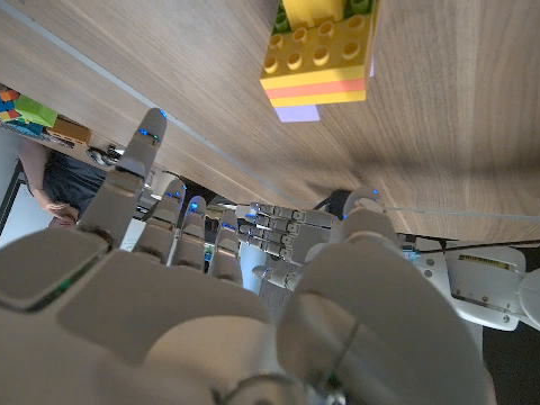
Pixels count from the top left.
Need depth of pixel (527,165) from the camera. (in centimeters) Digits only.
32.5

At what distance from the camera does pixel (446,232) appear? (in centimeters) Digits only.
64.2

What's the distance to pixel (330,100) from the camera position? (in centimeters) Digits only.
17.3

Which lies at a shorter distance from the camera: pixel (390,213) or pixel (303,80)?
pixel (303,80)

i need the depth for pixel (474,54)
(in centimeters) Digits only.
20.5

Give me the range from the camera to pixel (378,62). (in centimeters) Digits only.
22.4

